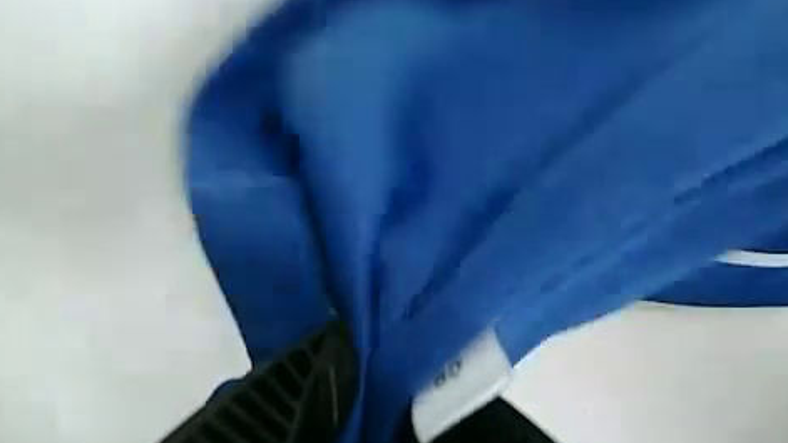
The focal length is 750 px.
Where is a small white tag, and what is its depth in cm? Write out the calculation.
Pixel: (460, 380)
Edges: (416, 432), (504, 351)
Apparent size = √((504 - 416)² + (432 - 351)²) = 120 px
Actual size ≈ 1.8 cm
Depth = focal length × actual size / apparent size = 750 × 1.8 / 120 = 11.2 cm
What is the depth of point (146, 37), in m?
0.17
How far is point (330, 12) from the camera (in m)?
0.16
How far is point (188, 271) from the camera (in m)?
0.19
